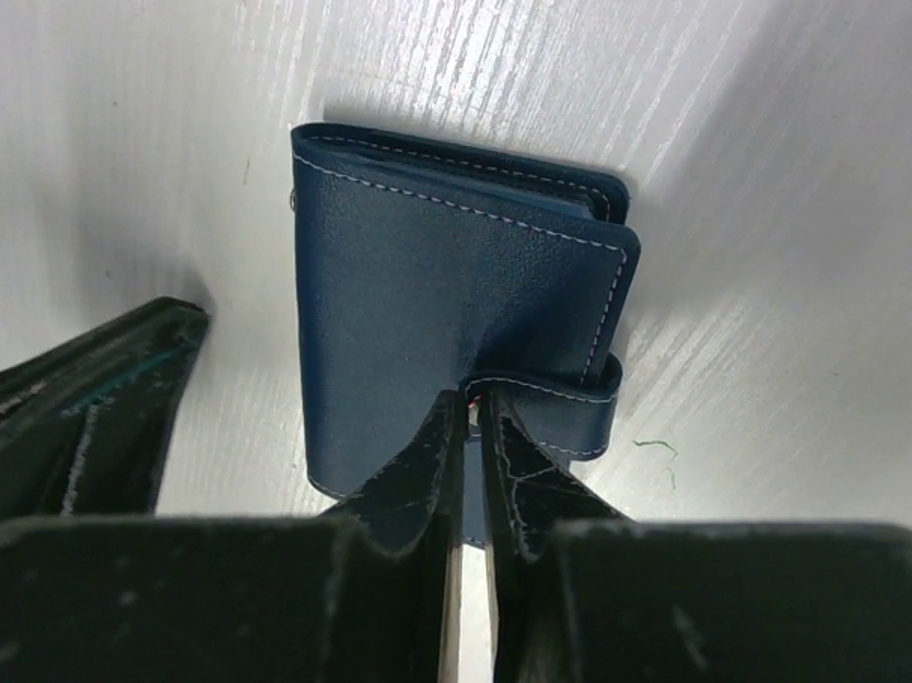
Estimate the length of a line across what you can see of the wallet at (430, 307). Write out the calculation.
Real size ~ 7.7 cm
Opposite edges: (298, 311), (623, 302)
Size in pixels = sqrt((623 - 298)**2 + (311 - 302)**2) = 325 px
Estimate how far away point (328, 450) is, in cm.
18.2
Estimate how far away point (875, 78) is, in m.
0.108
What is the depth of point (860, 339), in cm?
13.3
